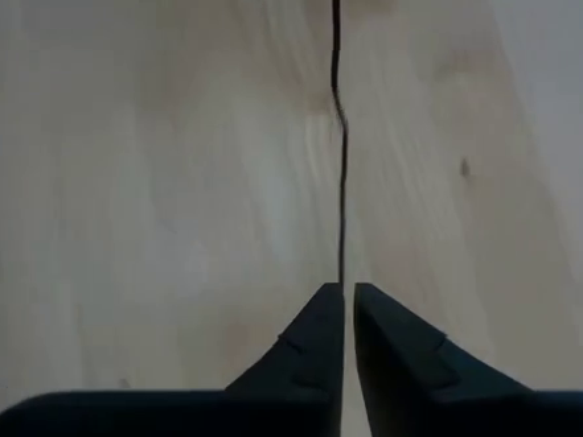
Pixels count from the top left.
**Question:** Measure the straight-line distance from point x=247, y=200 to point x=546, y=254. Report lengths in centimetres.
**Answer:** approx 12.9 centimetres

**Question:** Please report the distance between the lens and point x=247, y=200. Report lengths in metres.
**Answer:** Approximately 0.186 metres.

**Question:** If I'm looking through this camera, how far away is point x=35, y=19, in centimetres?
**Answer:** About 20.2 centimetres from the camera.

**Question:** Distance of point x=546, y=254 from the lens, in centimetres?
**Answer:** Approximately 17.6 centimetres.

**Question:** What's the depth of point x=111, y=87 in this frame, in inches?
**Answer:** It's roughly 7.7 inches from the lens.

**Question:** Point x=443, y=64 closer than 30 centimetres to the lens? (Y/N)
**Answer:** Y

